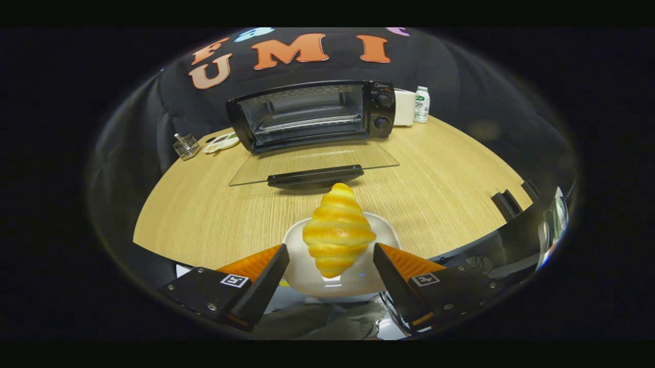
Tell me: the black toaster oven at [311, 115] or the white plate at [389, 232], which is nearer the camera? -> It's the white plate.
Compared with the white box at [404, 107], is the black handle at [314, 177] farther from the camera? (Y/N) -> N
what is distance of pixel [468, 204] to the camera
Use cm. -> The depth is 22.5 centimetres.
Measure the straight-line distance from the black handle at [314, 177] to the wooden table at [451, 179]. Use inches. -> ~10.5 inches
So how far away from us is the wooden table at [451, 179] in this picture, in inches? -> Maybe 10.8 inches.
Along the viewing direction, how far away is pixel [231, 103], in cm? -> About 25.8 centimetres.
